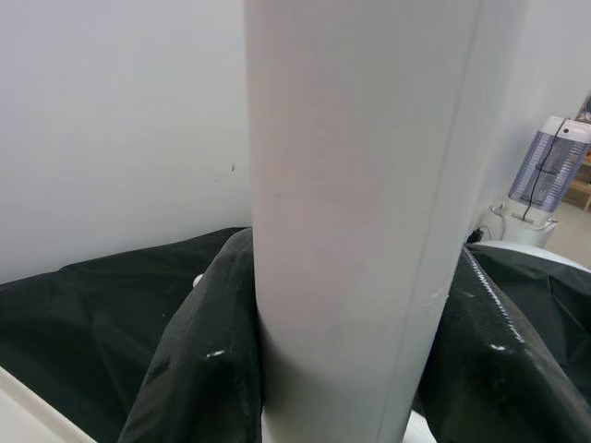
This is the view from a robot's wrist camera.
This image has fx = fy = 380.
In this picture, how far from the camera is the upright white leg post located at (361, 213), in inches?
2.0 in
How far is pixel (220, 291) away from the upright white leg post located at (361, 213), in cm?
2.8 cm
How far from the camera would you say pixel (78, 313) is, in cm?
42.5 cm
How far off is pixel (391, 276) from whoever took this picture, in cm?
5.5 cm
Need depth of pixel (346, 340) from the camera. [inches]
2.3 in
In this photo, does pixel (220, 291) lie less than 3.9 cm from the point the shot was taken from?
no
